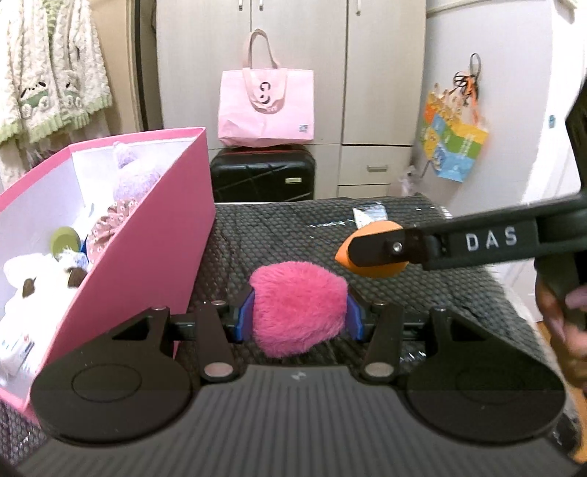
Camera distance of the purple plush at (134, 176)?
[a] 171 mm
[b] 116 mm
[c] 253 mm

c

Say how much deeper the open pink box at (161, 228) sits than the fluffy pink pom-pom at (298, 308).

25 mm.

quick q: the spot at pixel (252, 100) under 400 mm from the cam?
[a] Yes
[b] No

b

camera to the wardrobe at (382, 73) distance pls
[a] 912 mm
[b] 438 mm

a

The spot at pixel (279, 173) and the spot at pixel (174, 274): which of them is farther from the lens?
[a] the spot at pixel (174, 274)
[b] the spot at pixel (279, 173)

b

